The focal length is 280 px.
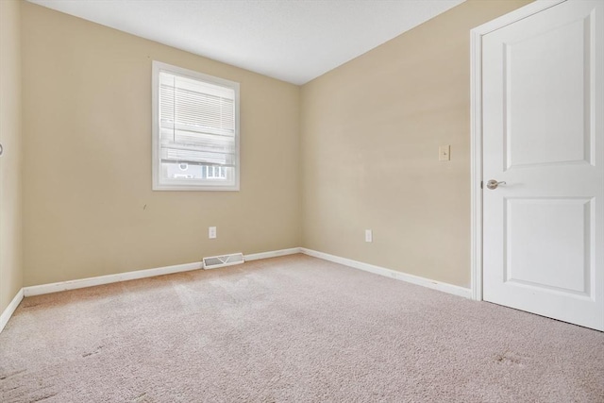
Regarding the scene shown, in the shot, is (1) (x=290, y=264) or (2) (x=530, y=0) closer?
(2) (x=530, y=0)

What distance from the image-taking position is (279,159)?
3.73 m

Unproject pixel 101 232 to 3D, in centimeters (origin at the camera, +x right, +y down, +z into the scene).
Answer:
(-181, 28, 252)

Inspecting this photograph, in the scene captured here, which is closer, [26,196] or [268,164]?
[26,196]

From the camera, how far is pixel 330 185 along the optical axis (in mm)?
3475

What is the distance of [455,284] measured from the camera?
2256mm

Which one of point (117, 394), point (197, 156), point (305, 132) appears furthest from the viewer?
point (305, 132)

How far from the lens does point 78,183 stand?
2.41m

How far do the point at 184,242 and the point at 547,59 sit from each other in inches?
132

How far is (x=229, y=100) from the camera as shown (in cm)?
330

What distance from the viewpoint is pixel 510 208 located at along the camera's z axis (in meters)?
1.98

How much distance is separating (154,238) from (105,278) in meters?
0.52

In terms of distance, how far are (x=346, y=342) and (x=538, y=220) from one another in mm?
1510

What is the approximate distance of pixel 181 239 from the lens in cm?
296

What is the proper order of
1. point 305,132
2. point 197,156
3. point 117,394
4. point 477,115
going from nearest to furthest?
point 117,394 < point 477,115 < point 197,156 < point 305,132

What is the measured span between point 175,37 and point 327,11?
1497mm

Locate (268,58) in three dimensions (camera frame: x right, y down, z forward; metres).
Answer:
(-0.38, -1.61, 3.15)

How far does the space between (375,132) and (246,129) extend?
155 centimetres

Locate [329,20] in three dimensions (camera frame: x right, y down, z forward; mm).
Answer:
(244, -1589, 2447)

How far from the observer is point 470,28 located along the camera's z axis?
7.03 ft

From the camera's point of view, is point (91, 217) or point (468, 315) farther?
point (91, 217)

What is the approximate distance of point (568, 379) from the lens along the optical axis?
1192 millimetres

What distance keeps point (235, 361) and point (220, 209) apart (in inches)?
83.1
